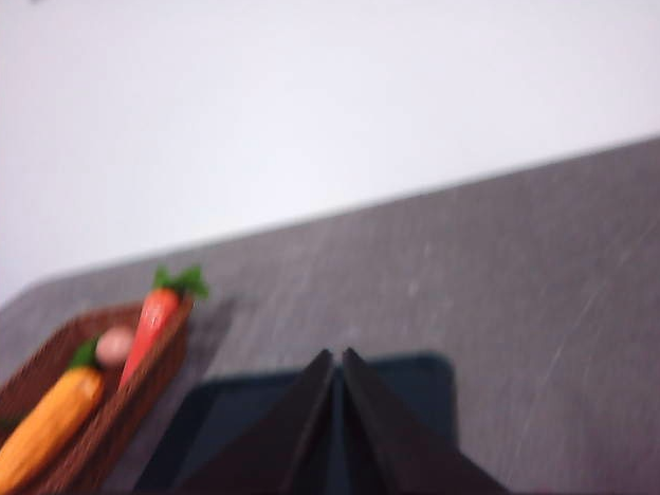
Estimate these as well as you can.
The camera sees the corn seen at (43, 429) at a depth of 45.8 cm.
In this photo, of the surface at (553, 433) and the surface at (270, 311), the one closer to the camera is the surface at (553, 433).
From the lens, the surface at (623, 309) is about 40.8 cm away.
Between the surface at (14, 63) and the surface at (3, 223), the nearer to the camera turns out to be the surface at (14, 63).
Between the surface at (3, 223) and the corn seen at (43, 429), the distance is 67.8 cm.
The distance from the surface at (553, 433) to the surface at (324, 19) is 58.3 cm.
